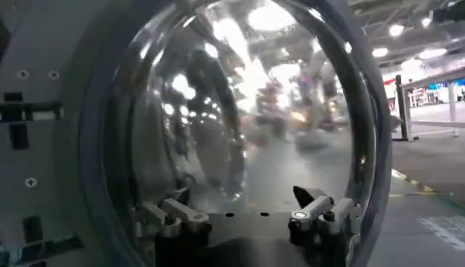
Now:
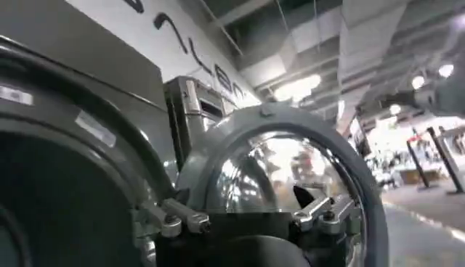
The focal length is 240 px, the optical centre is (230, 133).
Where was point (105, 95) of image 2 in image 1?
out of view
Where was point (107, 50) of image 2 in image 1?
out of view
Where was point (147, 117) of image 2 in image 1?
out of view
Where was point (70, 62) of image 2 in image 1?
out of view
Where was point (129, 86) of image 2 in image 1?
out of view
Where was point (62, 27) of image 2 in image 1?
out of view
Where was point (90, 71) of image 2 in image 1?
out of view
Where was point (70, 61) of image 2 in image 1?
out of view
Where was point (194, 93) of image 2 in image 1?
out of view
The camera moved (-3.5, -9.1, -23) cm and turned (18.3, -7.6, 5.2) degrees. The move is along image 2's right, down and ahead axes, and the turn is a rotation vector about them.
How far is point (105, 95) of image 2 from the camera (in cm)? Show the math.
In image 1: out of view, so can't triangulate
Depth: about 42.6 cm
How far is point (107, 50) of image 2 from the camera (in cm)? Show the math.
In image 1: out of view, so can't triangulate
Depth: about 47.5 cm
